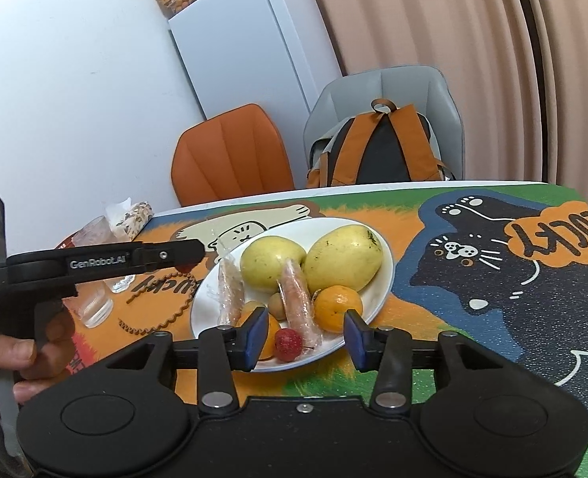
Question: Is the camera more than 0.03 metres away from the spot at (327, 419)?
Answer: yes

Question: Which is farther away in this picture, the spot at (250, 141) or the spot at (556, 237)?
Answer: the spot at (250, 141)

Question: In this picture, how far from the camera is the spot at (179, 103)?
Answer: about 1.12 metres

